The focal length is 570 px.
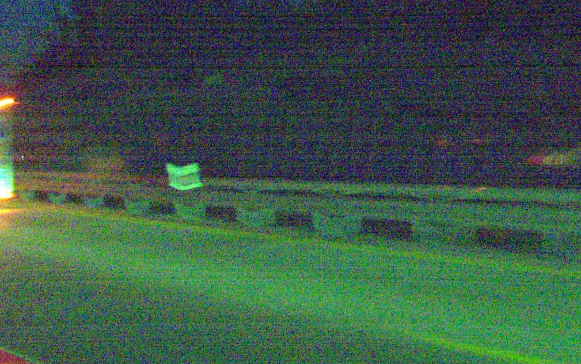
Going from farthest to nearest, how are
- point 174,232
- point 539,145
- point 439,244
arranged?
1. point 539,145
2. point 174,232
3. point 439,244

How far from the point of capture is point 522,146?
5158 cm

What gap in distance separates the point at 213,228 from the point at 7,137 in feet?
20.3

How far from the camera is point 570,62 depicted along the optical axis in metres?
72.2

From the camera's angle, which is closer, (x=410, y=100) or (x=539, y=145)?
(x=539, y=145)

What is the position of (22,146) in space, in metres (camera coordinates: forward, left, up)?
(14.04, 6.66, 0.87)

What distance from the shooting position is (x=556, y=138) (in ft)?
164

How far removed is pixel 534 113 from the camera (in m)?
57.8

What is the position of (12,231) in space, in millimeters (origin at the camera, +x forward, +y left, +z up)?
(11395, 5565, -954)

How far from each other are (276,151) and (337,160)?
965 cm

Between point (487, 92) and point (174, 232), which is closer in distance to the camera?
point (174, 232)

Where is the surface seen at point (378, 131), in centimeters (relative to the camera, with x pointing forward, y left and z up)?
(6109, -935, 525)

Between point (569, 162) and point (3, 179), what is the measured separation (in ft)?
155

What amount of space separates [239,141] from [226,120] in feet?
13.7

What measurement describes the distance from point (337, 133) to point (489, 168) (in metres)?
17.6

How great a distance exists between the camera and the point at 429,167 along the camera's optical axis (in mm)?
57549

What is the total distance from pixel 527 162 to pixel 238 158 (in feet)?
117

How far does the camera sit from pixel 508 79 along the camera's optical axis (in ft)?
227

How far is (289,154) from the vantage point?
69256mm

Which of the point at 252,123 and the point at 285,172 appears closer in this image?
the point at 285,172

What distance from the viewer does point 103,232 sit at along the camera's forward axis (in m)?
11.2

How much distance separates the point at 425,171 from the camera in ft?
189

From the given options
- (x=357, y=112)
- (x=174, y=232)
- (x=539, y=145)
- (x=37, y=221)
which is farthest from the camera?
(x=357, y=112)
